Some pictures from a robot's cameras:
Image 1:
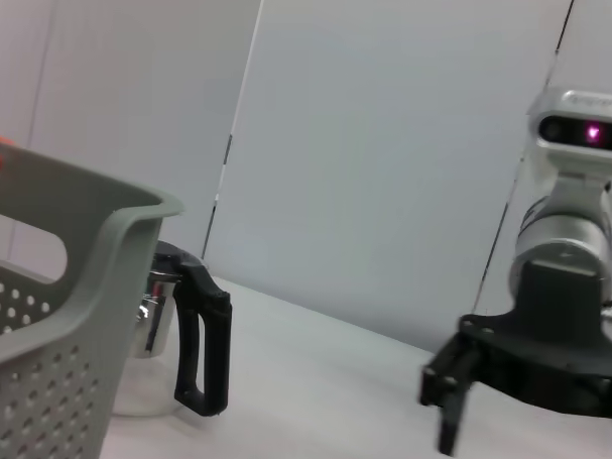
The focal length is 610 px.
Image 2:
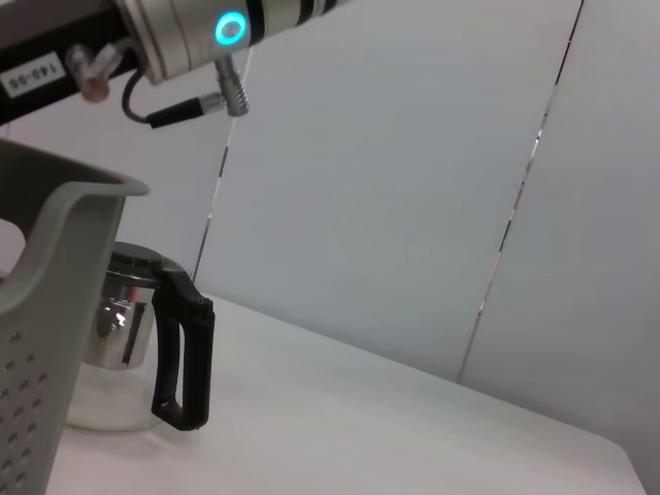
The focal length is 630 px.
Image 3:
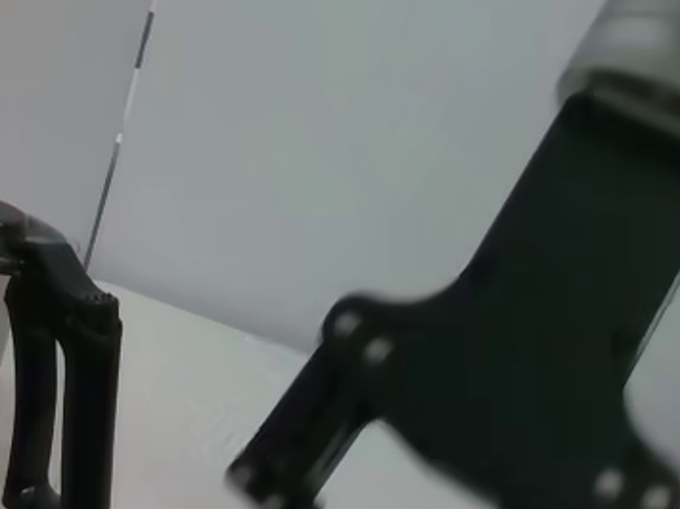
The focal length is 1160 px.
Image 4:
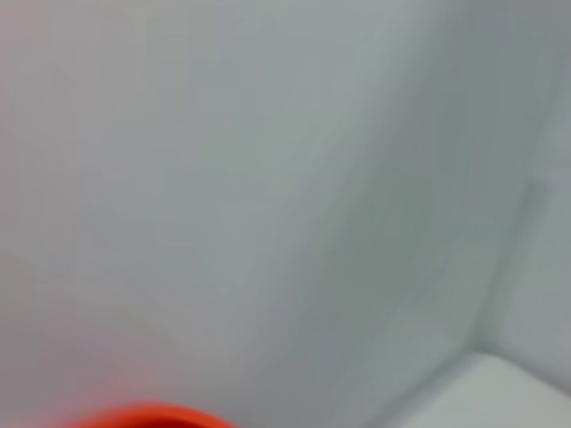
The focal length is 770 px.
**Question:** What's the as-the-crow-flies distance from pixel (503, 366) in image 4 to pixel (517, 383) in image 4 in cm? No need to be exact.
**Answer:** around 3 cm

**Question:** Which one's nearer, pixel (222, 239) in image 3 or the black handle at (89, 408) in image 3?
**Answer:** the black handle at (89, 408) in image 3

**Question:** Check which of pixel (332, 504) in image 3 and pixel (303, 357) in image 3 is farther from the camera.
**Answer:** pixel (303, 357) in image 3

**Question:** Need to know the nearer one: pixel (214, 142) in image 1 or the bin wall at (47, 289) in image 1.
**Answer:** the bin wall at (47, 289) in image 1

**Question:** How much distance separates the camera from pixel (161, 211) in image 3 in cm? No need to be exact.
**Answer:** around 88 cm

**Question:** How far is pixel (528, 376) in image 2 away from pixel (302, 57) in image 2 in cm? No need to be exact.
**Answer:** around 51 cm

